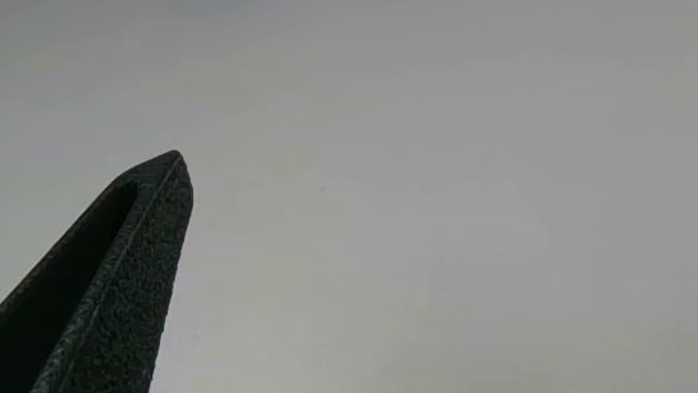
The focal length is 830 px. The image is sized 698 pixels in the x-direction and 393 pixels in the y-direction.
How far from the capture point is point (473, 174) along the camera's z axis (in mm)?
327

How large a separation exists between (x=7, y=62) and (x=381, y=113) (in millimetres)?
208

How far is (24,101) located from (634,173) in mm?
285

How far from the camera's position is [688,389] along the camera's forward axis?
236mm

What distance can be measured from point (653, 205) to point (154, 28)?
0.282 metres

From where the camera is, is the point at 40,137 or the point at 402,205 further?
the point at 40,137

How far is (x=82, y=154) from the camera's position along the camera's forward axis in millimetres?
375

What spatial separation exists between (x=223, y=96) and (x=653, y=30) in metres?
0.208

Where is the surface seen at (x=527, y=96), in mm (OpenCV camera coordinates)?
(80, -44, 360)

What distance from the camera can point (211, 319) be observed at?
0.954 ft

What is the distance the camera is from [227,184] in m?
0.345

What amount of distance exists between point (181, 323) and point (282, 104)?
0.127 m

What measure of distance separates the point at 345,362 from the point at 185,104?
17.5 cm

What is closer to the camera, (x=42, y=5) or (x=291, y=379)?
(x=291, y=379)

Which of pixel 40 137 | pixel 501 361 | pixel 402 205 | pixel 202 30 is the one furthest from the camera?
pixel 202 30

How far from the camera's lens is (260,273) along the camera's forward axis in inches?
11.94

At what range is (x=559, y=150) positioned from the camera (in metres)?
0.330

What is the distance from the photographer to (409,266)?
295 mm

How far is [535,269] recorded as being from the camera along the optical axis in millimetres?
283

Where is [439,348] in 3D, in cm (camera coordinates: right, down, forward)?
(3.0, 4.9, 26.4)

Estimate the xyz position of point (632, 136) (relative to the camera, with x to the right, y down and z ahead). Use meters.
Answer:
(0.117, -0.025, 0.328)

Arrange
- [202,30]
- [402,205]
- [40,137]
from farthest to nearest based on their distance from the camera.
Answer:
[202,30] > [40,137] > [402,205]

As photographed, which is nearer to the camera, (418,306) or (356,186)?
(418,306)
